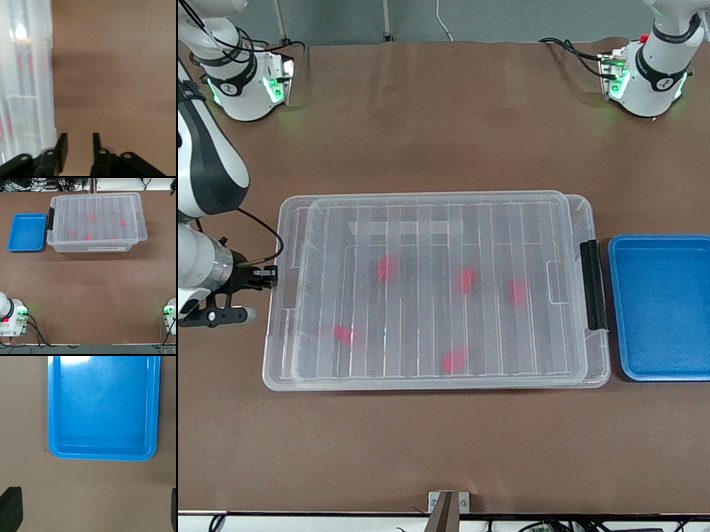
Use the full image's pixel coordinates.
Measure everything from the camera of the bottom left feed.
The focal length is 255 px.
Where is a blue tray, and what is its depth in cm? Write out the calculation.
Pixel: (104, 398)
Opposite edges: (48, 389), (159, 391)
Span in the image = sqrt((159 - 48)^2 + (391 - 389)^2) = 111 px
True span ≈ 26.7 cm
Distance from the camera = focal length * true span / span in the image = 255 * 26.7 / 111 = 61.3 cm
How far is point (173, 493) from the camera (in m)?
0.146
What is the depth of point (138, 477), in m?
0.661
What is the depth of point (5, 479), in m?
0.667
